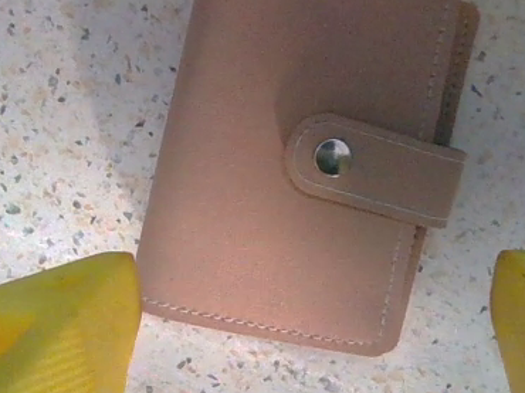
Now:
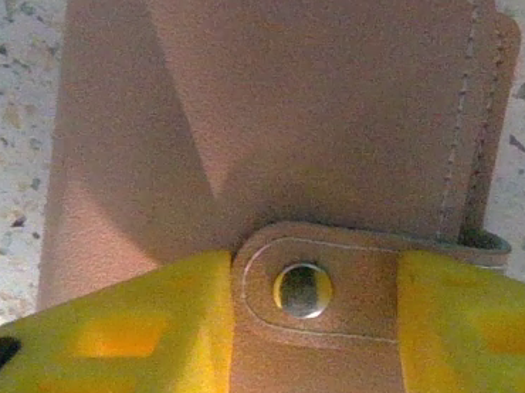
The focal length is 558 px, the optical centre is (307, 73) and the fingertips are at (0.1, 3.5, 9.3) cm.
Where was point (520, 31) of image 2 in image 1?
[479, 15]
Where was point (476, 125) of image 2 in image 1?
[447, 65]
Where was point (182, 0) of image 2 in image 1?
out of view
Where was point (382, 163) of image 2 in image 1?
[387, 83]
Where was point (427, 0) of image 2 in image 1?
out of view
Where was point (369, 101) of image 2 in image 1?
[382, 43]
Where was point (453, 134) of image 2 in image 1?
[432, 68]
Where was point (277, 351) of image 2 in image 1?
[313, 199]
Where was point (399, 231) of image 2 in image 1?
[395, 129]
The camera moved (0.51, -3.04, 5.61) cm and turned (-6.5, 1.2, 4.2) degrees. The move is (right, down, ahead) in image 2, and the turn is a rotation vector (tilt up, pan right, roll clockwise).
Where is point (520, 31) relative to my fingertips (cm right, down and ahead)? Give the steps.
In image 1: (479, 15)
Lens distortion: small
Corrected for the turn = (479, 15) rotated by (6.5, -1.2, -4.2) degrees = (462, -62)
Shift in y = -62 - 31 = -93 px
Pixels from centre = -62 - 73 = -135 px
Depth = (focal length · move down - pixels from centre · move ahead) / shift = (558 · (-3.04) - (-135) · 5.61) / (-93) = (-1696.32 - (-757.35)) / (-93) = -938.97 / (-93) = 10.1 cm
Right of the camera = (x - centre x) · depth / focal length = (520 - 307) · 10.1 / 558 = 3.9 cm
Down from the camera = (y - centre y) · depth / focal length = (31 - 73) · 10.1 / 558 = -0.8 cm
Offset = (right, down, depth) - fingertips = (3.9, -0.8, 10.1) - (0.1, 3.5, 9.3) = (3.8, -4.3, 0.8) cm
Is that point where the fingertips would close? no
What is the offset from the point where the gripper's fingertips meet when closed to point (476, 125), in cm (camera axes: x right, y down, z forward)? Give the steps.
In image 1: (447, 65)
Lens distortion: small
Corrected for the turn = (447, 65) rotated by (6.5, -1.2, -4.2) degrees = (433, -8)
Shift in y = -8 - 125 = -133 px
Pixels from centre = -8 - 73 = -81 px
Depth = (focal length · move down - pixels from centre · move ahead) / shift = (558 · (-3.04) - (-81) · 5.61) / (-133) = (-1696.32 - (-454.41)) / (-133) = -1241.91 / (-133) = 9.3 cm
Right of the camera = (x - centre x) · depth / focal length = (476 - 307) · 9.3 / 558 = 2.8 cm
Down from the camera = (y - centre y) · depth / focal length = (125 - 73) · 9.3 / 558 = 0.9 cm
Offset = (right, down, depth) - fingertips = (2.8, 0.9, 9.3) - (0.1, 3.5, 9.3) = (2.7, -2.6, 0.0) cm
Is that point where the fingertips would close? no
